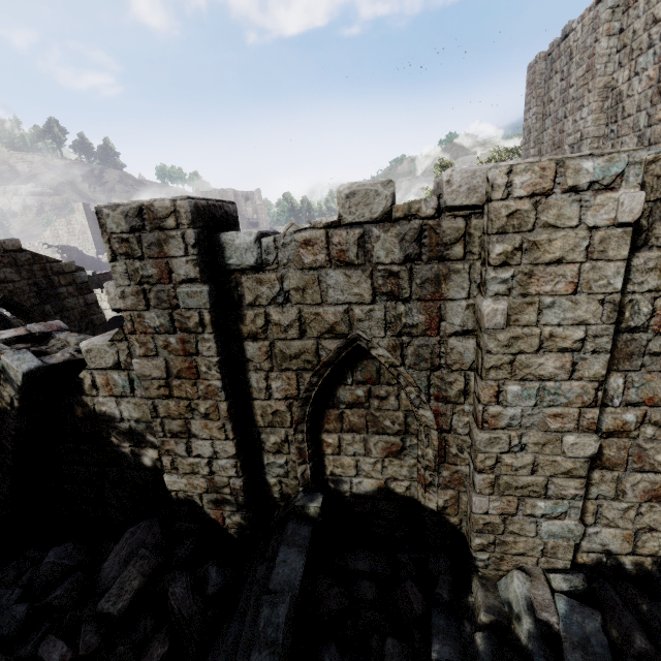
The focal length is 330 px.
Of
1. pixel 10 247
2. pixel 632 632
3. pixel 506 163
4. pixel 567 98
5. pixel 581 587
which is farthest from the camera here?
pixel 567 98

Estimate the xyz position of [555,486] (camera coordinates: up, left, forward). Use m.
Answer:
(-1.97, -2.83, 4.17)

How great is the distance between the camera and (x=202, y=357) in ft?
14.7

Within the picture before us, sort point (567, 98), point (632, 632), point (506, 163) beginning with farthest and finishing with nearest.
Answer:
point (567, 98), point (632, 632), point (506, 163)

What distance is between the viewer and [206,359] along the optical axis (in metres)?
4.48

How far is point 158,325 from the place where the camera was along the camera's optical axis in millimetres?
4445

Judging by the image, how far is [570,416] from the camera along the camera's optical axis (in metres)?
3.87

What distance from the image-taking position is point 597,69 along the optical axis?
1004cm

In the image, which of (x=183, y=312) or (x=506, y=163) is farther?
(x=183, y=312)

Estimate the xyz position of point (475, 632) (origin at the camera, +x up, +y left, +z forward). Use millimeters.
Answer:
(-3856, -1852, 4219)

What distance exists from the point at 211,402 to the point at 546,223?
460 centimetres

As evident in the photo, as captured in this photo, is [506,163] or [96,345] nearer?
[506,163]

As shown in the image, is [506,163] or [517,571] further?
[517,571]

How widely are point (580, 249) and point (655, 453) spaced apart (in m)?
2.99

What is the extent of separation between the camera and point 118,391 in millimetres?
5348

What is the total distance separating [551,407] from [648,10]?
38.7 ft

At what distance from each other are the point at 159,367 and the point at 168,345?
375 millimetres

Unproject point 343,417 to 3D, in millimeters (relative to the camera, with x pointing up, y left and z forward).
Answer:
(-1350, -200, 5113)

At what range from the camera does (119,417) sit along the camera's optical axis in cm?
551

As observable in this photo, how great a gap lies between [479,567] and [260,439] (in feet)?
12.1

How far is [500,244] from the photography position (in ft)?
11.3

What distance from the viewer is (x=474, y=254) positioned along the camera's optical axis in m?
3.83

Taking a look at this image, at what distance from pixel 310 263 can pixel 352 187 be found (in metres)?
1.03
